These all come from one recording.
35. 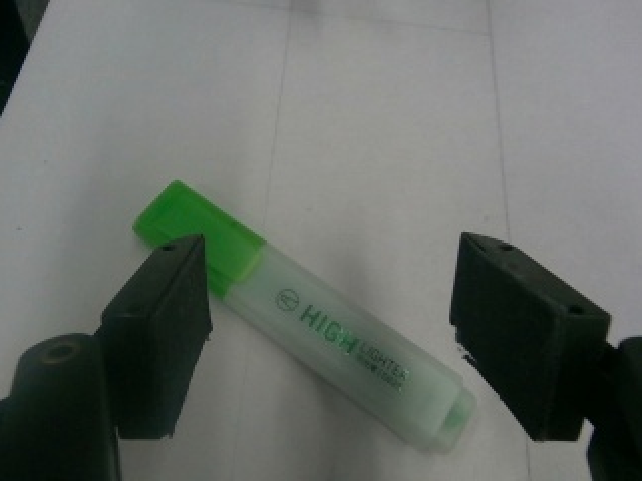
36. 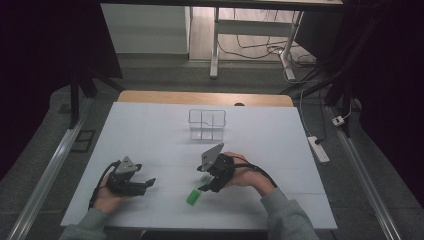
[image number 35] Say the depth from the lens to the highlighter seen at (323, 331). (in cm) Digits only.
13.3
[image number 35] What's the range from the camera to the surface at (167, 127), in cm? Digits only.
17.0
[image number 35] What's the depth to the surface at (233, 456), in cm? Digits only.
13.3
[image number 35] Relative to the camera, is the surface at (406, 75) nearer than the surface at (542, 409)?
nope
